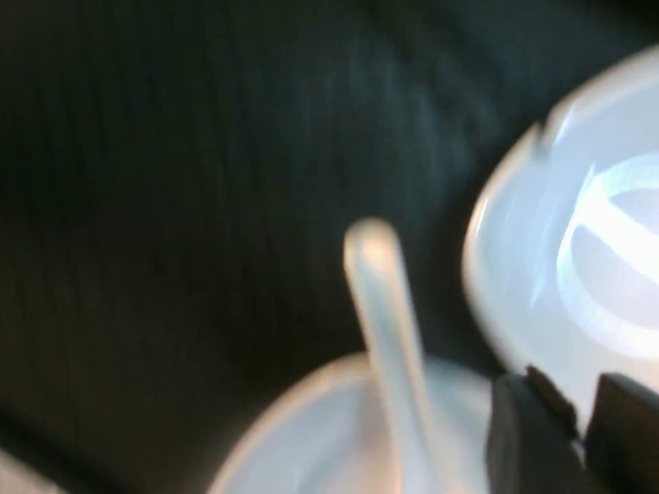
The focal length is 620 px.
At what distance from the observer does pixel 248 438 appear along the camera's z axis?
0.746 ft

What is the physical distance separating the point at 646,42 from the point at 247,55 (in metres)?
0.139

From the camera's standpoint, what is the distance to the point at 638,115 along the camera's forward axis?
20.9cm

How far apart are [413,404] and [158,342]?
9.5cm

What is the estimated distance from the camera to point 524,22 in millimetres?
219

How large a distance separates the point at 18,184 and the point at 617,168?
211 mm

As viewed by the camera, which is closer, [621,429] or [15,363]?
[621,429]

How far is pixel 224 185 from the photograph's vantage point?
225mm

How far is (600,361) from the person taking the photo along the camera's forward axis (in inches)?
8.45

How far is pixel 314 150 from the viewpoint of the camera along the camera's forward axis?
223mm

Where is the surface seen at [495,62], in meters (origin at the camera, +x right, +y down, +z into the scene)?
(0.058, -0.065, 0.220)

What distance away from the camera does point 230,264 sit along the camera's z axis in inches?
8.86

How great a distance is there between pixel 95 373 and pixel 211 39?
129 millimetres

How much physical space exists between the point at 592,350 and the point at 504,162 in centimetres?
7.2

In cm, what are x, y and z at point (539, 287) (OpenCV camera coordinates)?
(7.2, 1.4, 21.4)

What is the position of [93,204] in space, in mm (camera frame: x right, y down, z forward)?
(-86, -16, 228)

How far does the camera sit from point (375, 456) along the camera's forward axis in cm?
22.3

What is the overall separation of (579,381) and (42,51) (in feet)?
0.737

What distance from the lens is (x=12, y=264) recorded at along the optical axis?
0.753 ft

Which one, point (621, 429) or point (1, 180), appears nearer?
point (621, 429)
